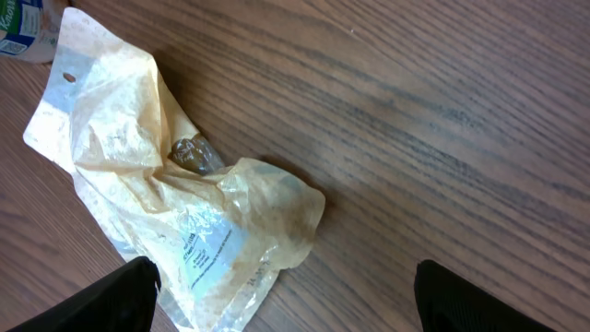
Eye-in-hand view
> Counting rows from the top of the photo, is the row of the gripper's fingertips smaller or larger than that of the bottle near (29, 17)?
The row number is larger for the gripper's fingertips.
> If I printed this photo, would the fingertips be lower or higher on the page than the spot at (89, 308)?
In the photo, the fingertips appear higher than the spot at (89, 308).
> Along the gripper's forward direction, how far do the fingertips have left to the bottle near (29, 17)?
Around 16.4 centimetres forward.
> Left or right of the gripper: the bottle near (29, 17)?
Pretty sure it's left.
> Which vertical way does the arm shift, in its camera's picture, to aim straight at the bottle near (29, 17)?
Move the hand up.
